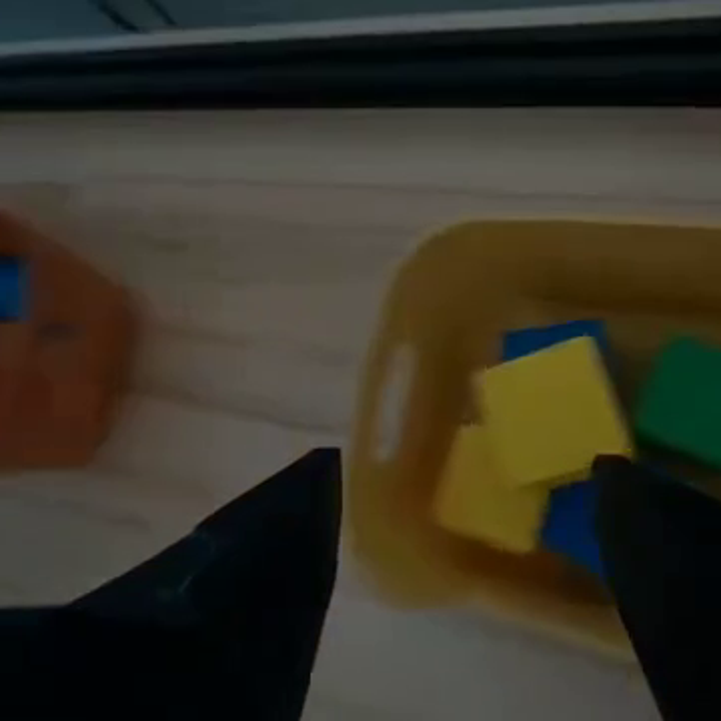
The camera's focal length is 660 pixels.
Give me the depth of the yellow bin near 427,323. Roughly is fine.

19 centimetres from the camera.

